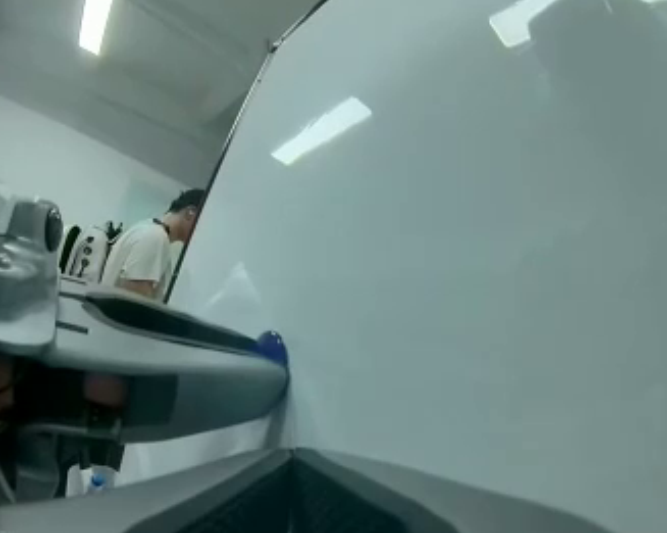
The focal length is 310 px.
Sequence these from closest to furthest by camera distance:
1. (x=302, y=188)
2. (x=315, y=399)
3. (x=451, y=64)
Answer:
(x=315, y=399), (x=451, y=64), (x=302, y=188)

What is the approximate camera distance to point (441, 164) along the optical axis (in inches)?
4.86

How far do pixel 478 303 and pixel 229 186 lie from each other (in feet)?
1.015

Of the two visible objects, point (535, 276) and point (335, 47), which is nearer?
point (535, 276)

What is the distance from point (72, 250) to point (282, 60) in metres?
1.193

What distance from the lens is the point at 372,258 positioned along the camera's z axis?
5.16 inches

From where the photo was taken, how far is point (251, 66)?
2455 millimetres

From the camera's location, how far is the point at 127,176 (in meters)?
2.763

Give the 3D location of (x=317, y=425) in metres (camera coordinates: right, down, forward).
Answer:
(-0.006, 0.064, 0.113)

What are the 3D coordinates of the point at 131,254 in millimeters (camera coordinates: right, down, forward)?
(-819, -65, 1102)

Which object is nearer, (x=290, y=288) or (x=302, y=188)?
(x=290, y=288)

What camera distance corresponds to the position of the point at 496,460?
6.6 cm

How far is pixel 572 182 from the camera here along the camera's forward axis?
0.082 m

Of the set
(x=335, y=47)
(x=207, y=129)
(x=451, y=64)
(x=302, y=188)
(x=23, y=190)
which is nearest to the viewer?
(x=451, y=64)

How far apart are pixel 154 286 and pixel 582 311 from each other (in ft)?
4.371

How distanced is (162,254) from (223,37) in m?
2.106

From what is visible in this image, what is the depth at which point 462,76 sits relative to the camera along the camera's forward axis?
0.133 m

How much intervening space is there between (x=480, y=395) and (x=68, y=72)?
3.909 meters

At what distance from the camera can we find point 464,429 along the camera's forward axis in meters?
0.076

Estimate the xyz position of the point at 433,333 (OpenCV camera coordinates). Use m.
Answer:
(0.032, 0.021, 0.096)

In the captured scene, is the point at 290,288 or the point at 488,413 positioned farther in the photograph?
the point at 290,288

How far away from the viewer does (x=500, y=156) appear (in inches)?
4.10
